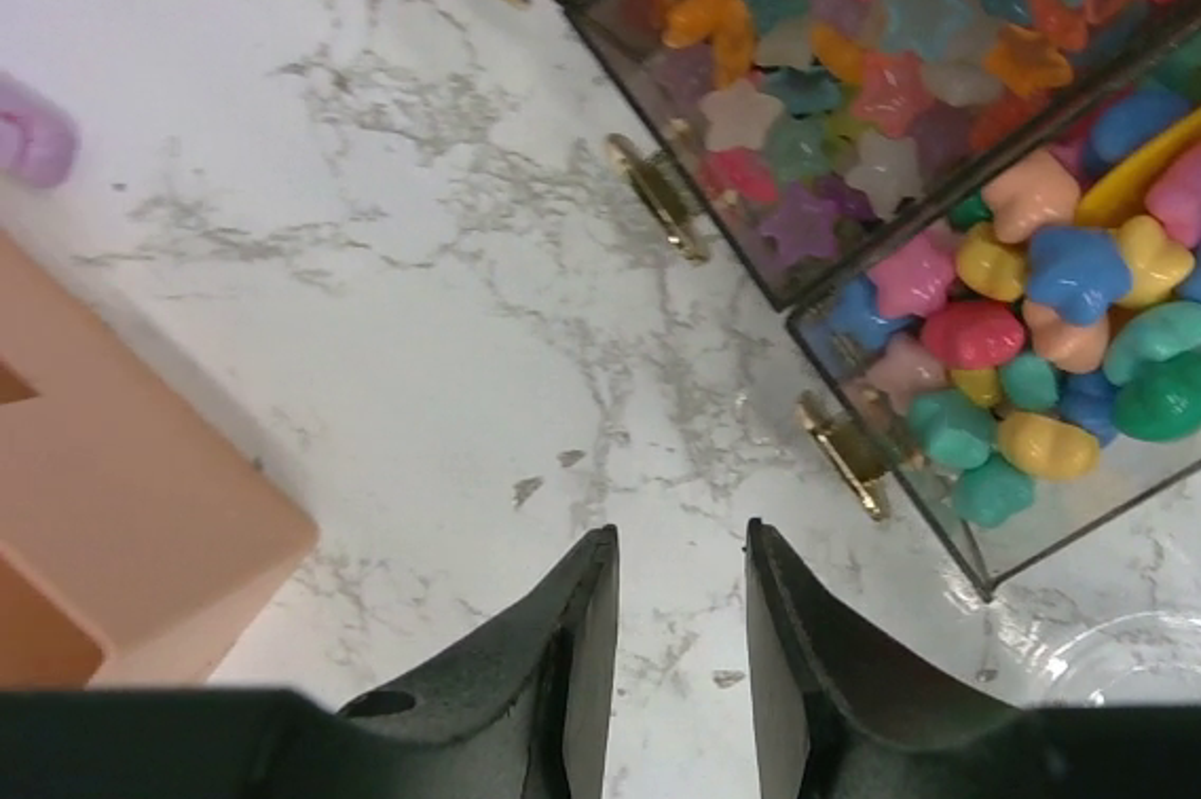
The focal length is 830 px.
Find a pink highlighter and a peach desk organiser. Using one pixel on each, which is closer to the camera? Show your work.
Pink highlighter: pixel (39, 140), depth ≈ 26.3 cm
Peach desk organiser: pixel (149, 542), depth ≈ 23.9 cm
Compare the depths: 23.9 < 26.3
Answer: peach desk organiser
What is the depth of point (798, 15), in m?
0.207
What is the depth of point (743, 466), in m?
0.259
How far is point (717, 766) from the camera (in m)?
0.287
